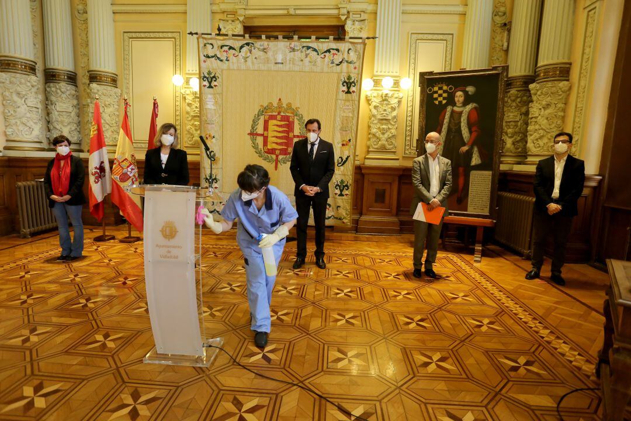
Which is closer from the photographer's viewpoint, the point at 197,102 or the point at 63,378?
the point at 63,378

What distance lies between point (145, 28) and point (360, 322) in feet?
19.7

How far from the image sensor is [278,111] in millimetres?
4875

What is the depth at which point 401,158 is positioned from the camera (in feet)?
19.1

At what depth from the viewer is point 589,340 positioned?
2.38m

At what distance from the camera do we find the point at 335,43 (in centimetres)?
468

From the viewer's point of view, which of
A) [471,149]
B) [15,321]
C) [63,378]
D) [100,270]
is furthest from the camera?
[471,149]

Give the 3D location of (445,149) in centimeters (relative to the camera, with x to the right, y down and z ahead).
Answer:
(174, -82, 459)

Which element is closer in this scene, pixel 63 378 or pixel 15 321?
pixel 63 378

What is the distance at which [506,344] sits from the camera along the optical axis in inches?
91.0

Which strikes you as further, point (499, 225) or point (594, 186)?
point (499, 225)

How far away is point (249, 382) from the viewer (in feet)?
6.07

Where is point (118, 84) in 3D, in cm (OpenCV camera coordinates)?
(-337, -216, 589)

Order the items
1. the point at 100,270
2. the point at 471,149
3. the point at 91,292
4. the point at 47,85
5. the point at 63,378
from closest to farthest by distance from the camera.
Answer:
the point at 63,378 < the point at 91,292 < the point at 100,270 < the point at 471,149 < the point at 47,85

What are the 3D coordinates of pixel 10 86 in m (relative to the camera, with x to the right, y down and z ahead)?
(-4.40, -1.79, 4.96)

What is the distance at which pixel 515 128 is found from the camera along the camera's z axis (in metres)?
5.21

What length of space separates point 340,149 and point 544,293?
297cm

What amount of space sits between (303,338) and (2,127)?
5.66 meters

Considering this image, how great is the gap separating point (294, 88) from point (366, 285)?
2.96 m

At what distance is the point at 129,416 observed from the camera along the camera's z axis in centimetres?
158

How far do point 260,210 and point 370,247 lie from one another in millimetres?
2997

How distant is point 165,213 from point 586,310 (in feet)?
11.0

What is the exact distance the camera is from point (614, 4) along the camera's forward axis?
12.8 ft
